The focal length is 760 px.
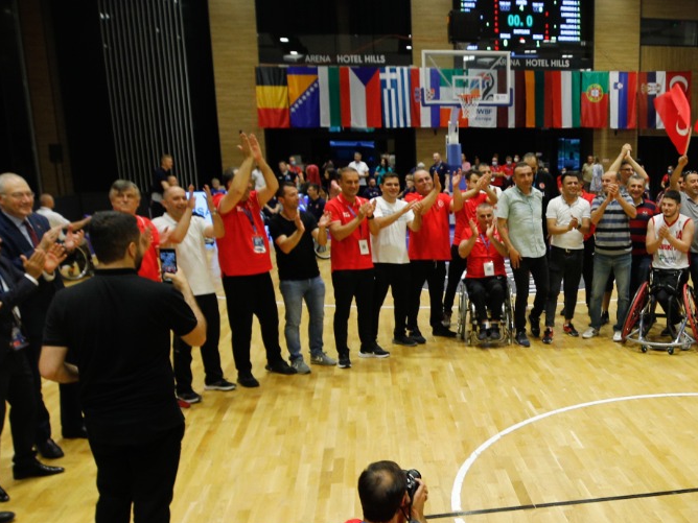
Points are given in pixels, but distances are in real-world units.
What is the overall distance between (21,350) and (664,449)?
401 cm

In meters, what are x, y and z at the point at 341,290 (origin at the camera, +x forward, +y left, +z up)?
(7.33, 0.04, -0.29)

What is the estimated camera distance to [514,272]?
8.17m

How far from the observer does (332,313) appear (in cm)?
959

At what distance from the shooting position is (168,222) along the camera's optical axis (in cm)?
718

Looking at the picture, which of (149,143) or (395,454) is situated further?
(149,143)

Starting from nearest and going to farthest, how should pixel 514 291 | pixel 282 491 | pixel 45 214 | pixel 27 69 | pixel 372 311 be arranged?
1. pixel 282 491
2. pixel 45 214
3. pixel 372 311
4. pixel 514 291
5. pixel 27 69

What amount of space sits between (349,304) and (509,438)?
2503mm

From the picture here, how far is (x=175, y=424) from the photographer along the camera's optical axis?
11.3 feet

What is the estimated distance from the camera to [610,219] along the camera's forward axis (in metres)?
7.42

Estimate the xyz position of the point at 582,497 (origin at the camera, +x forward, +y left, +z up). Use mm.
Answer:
(4153, -1328, -1367)

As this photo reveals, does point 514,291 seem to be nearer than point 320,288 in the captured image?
No

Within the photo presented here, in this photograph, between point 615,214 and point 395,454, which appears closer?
point 395,454

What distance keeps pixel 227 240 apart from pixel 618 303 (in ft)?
14.4

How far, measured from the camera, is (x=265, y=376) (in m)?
7.19

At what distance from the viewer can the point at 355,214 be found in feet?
23.9

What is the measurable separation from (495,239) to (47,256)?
4067 millimetres

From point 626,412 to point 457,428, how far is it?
1315 millimetres

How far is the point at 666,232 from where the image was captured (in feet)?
23.1

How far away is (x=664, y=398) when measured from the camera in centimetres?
573

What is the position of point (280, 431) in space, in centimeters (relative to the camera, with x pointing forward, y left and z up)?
(575, 47, -125)

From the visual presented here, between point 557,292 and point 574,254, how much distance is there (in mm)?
500

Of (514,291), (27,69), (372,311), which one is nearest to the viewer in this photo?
(372,311)
